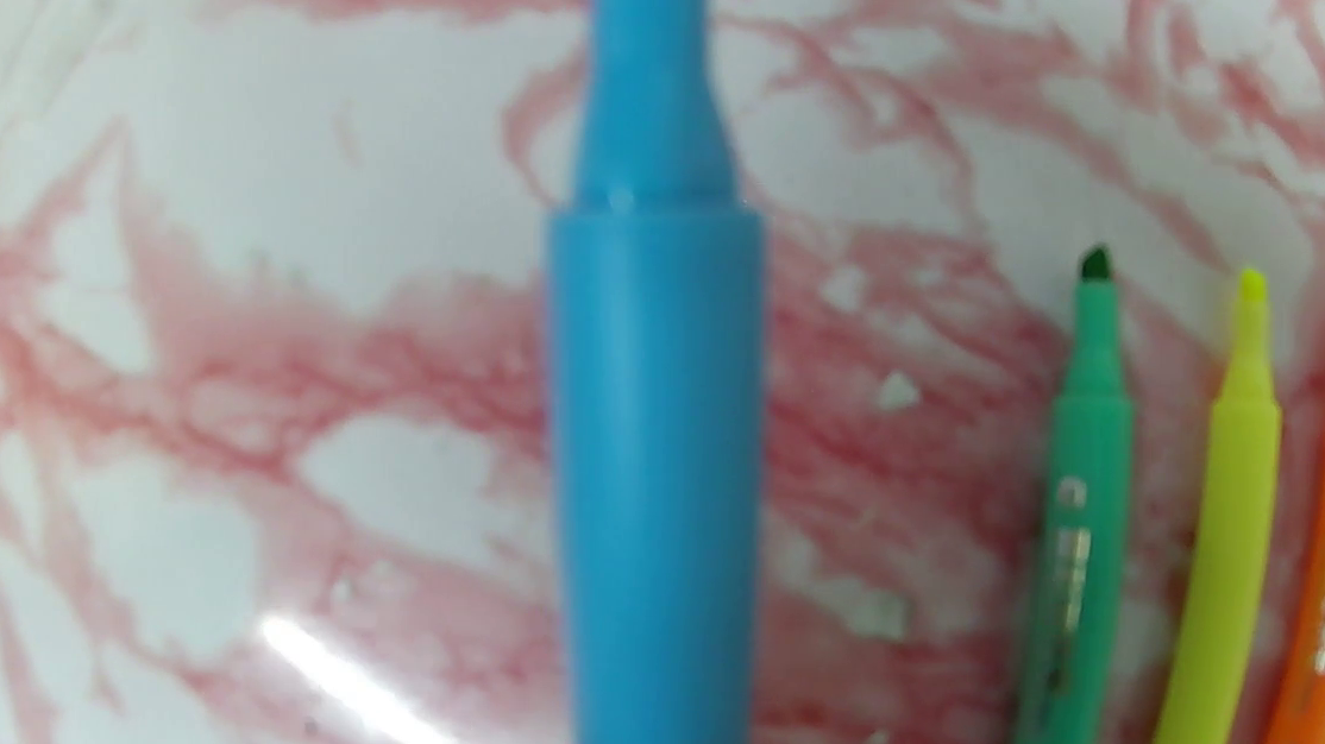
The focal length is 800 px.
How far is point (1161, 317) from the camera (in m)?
0.13
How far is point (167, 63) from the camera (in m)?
0.15
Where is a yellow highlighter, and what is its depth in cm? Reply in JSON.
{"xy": [1234, 535], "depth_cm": 11.2}
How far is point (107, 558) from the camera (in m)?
0.14
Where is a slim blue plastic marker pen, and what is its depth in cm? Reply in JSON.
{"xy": [657, 252], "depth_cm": 5.0}
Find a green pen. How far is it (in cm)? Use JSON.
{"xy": [1080, 573], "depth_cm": 11.3}
